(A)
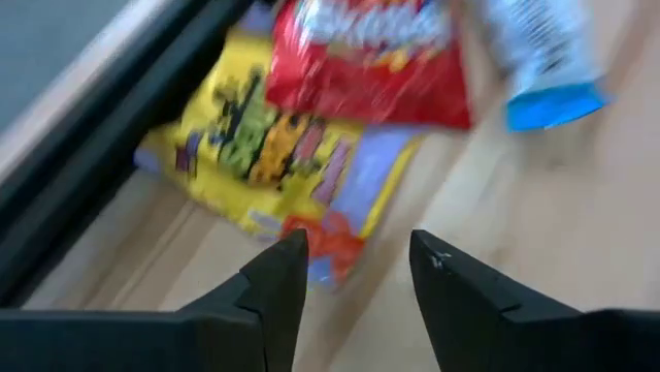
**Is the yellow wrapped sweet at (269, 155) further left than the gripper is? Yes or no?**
yes

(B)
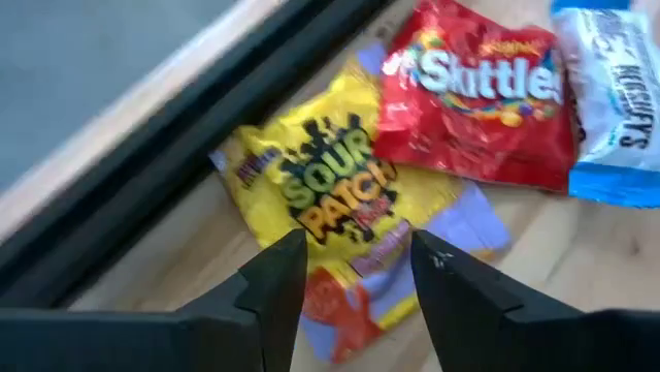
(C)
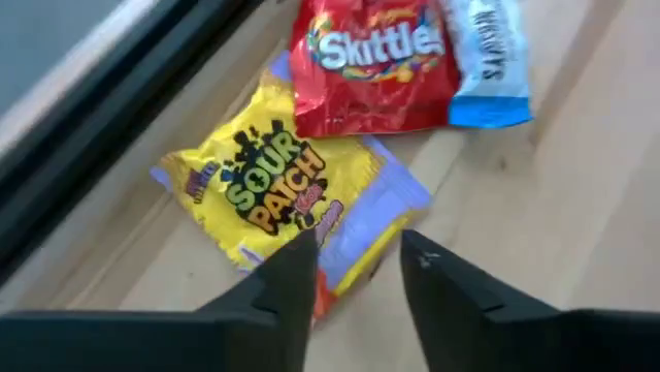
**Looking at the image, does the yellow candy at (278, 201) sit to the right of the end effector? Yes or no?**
no

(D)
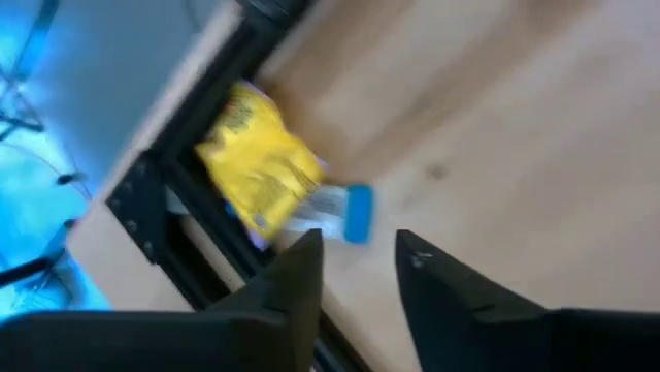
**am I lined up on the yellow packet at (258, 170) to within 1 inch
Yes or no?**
no

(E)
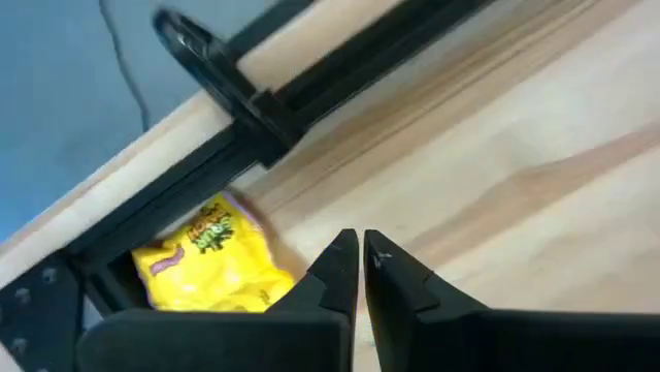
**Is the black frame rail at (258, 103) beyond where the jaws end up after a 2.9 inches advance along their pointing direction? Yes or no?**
no

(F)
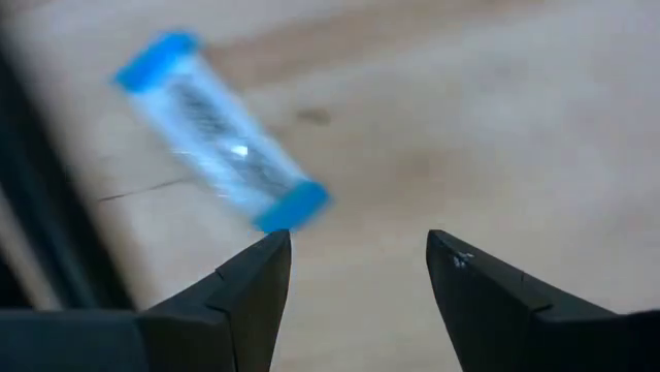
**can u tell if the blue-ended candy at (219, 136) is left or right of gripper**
left

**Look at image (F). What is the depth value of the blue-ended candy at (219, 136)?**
5.7 inches

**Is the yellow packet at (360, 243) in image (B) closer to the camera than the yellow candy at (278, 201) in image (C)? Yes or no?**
yes

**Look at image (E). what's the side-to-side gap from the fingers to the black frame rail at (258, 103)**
left 1.5 inches

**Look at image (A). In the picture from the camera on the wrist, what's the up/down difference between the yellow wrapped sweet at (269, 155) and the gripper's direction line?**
up 1.1 inches

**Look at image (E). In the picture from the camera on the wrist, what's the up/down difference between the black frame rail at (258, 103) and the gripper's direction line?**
up 1.7 inches

